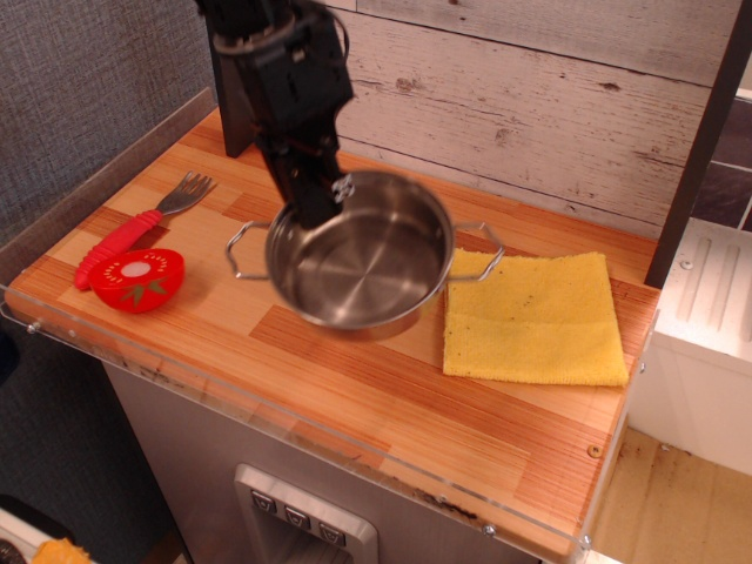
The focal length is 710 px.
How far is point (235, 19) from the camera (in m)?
0.325
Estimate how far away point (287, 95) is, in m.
0.347
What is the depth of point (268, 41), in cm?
32.4
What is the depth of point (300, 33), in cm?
33.6
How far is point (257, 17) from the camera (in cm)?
32.3
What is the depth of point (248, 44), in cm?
32.2
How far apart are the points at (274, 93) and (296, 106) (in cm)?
1.4
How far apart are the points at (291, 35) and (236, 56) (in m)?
0.030
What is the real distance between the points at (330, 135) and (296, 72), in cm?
3.9
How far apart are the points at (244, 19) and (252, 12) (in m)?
0.005
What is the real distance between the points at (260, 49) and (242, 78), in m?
0.033
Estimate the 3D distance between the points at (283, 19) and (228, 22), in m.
0.026
